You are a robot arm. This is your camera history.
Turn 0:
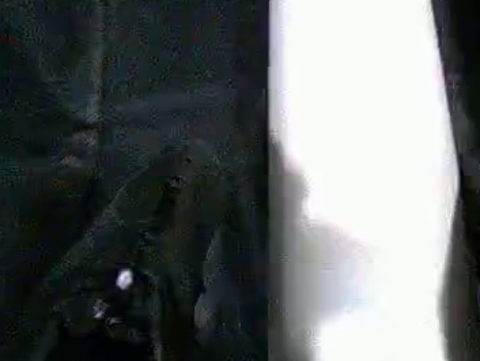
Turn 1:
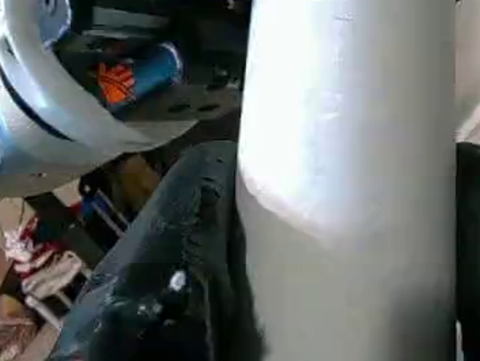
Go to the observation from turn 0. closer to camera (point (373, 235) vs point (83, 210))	point (373, 235)
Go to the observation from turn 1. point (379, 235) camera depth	8.0 centimeters
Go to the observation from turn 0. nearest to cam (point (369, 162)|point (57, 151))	point (369, 162)
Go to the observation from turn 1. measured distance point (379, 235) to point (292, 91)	2.8 centimeters
